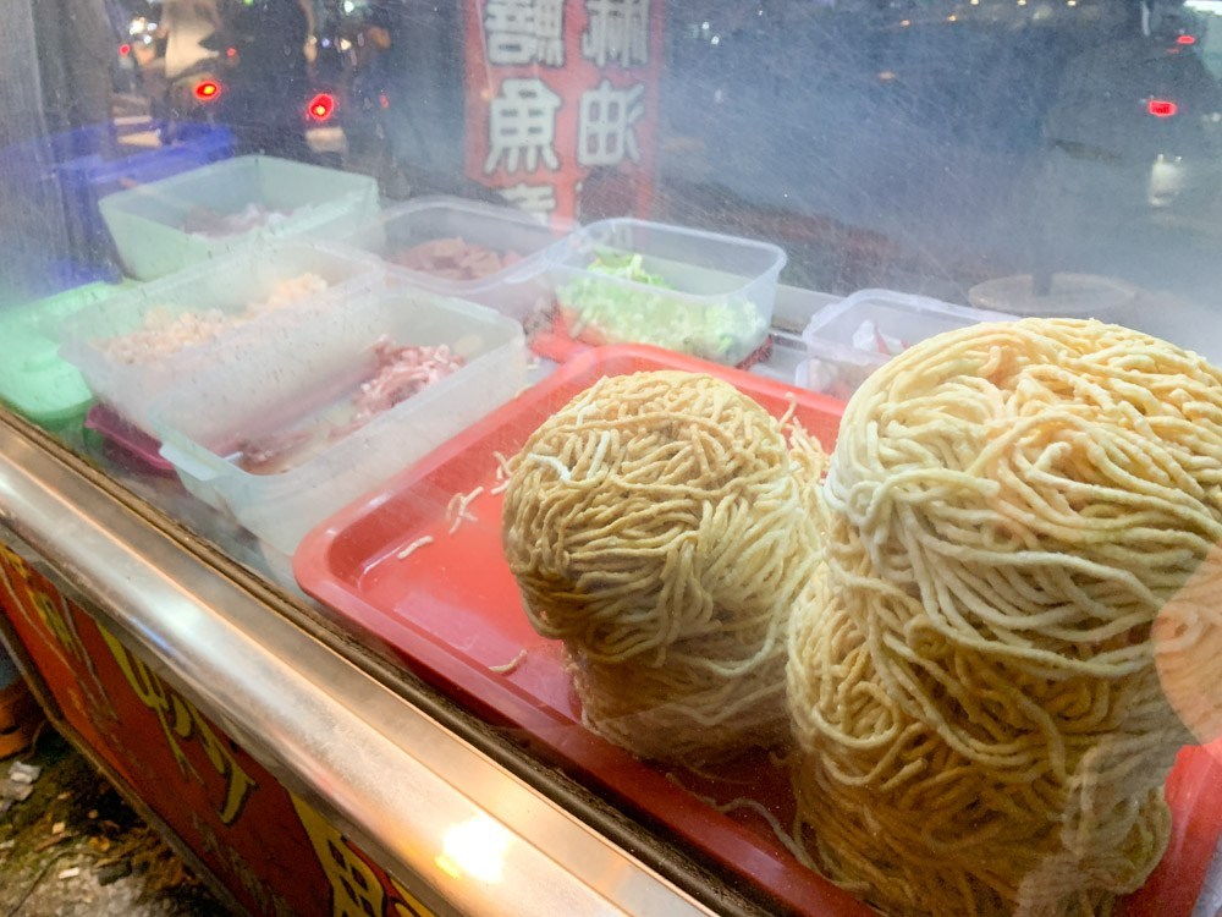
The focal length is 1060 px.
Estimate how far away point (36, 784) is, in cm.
105.4
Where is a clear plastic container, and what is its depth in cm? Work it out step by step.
Pixel: (325, 407)
Edge pixels: (179, 473), (519, 330)
Size in pixels = √((519 - 179)² + (473 - 330)²) = 369 px
Real size ≈ 30.4 cm
Distance from the camera = focal length × real size / size in pixels = 1060 × 30.4 / 369 = 87.3 cm
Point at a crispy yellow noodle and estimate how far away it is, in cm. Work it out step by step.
Pixel: (664, 559)
Edge pixels: (634, 375), (700, 761)
Size in pixels = √((700 - 634)² + (761 - 375)²) = 392 px
Real size ≈ 20.4 cm
Distance from the camera = focal length × real size / size in pixels = 1060 × 20.4 / 392 = 55.2 cm
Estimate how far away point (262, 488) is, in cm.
76.0
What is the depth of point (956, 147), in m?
0.693
